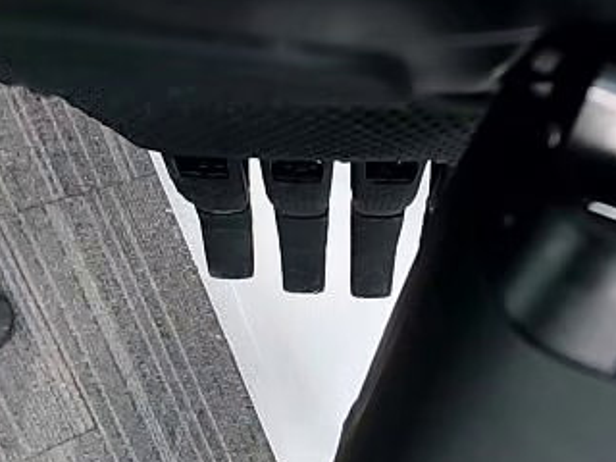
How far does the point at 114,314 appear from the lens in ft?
1.829

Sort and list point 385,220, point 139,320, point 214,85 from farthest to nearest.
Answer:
point 139,320 > point 385,220 > point 214,85

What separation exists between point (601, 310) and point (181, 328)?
56.2 cm

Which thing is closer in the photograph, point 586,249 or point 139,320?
point 586,249

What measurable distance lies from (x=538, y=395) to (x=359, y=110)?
0.044m

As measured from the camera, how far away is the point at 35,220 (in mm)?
550

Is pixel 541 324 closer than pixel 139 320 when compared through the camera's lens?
Yes

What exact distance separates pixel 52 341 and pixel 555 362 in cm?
56.3

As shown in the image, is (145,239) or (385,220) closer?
(385,220)

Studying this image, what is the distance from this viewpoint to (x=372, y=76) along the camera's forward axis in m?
0.056

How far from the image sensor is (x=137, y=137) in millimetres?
87

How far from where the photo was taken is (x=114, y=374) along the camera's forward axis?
0.547 metres

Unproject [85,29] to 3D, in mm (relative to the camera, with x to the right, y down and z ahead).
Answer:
(-19, -17, 54)

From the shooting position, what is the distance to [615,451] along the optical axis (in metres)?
0.044

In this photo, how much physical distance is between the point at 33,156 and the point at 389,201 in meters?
0.509

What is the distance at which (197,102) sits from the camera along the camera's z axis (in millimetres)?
69

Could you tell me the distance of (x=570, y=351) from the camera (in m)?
0.041

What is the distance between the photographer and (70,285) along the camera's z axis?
0.550 m

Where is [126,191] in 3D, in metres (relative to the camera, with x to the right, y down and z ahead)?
(-0.174, -0.036, 0.582)

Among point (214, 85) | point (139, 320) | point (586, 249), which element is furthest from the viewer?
point (139, 320)

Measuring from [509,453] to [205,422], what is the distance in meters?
0.560

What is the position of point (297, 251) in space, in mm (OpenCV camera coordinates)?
(-3, 6, 162)

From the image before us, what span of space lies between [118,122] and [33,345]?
1.695ft
